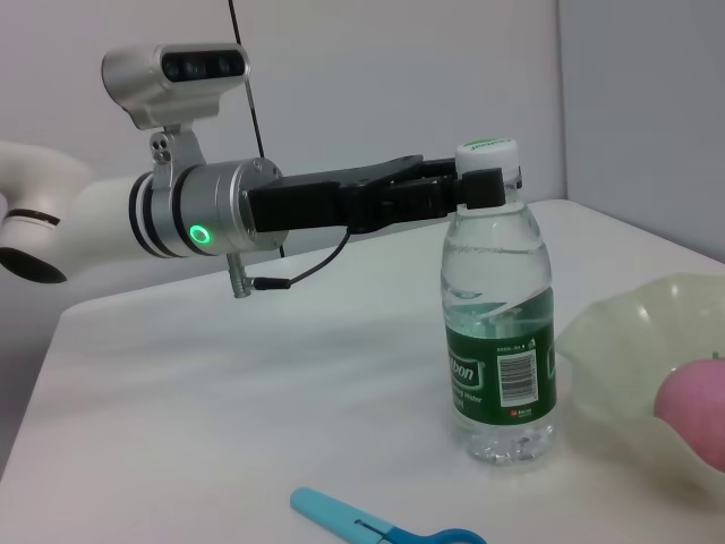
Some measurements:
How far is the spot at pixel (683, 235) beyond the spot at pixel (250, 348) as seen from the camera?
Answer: About 3.9 inches.
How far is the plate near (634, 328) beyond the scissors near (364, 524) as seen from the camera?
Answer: About 3.8 inches.
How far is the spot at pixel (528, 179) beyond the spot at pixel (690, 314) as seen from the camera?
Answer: About 15.5 inches.
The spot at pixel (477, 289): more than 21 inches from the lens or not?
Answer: No.
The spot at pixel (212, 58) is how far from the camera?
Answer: About 15.6 inches.
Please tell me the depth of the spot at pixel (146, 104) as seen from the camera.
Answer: About 15.6 inches.
